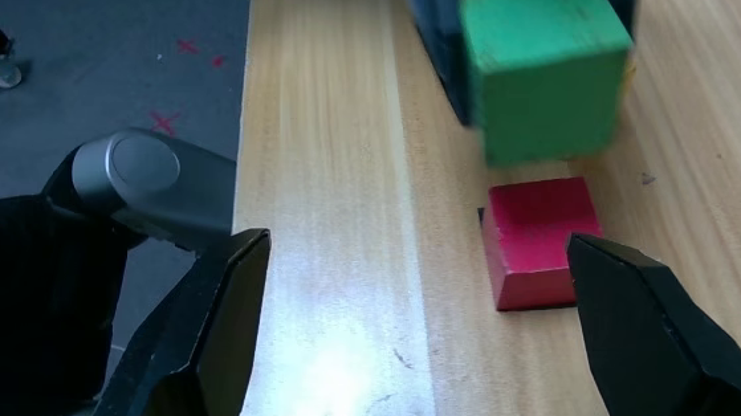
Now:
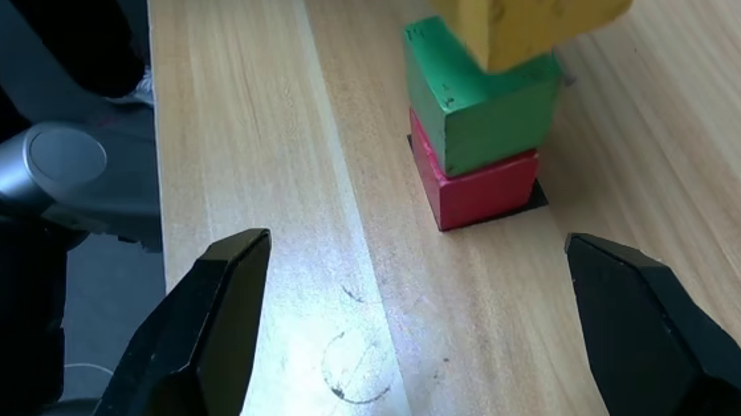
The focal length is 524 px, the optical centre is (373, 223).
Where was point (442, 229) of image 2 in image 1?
[499, 309]
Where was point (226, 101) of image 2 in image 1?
[307, 146]
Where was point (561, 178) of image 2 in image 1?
hidden
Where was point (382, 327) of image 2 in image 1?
[427, 398]
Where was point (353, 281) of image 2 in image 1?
[405, 346]
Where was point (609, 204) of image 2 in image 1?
hidden
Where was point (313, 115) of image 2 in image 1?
[388, 174]
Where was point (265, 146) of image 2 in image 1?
[339, 196]
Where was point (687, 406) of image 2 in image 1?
on the gripper
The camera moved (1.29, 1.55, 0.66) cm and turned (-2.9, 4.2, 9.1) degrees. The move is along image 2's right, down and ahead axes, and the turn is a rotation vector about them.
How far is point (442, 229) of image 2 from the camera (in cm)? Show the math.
In image 1: (499, 309)
Lens distortion: small
Corrected for the turn = (499, 309) rotated by (2.9, -4.2, -9.1) degrees = (468, 263)
Disparity in y = 263 - 229 = 34 px
Pixels from centre = 263 - 223 = 40 px
Depth = (focal length * move down - pixels from centre * move ahead) / disparity = (524 * 1.55 - 40 * 0.66) / 34 = (812.2 - 26.4) / 34 = 785.8 / 34 = 23.1 cm
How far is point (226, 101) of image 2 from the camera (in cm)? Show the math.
In image 1: (307, 146)
Lens distortion: small
Corrected for the turn = (307, 146) rotated by (2.9, -4.2, -9.1) degrees = (253, 132)
Disparity in y = 132 - 101 = 31 px
Pixels from centre = 132 - 223 = -91 px
Depth = (focal length * move down - pixels from centre * move ahead) / disparity = (524 * 1.55 - (-91) * 0.66) / 31 = (812.2 - (-60.06)) / 31 = 872.26 / 31 = 28.1 cm
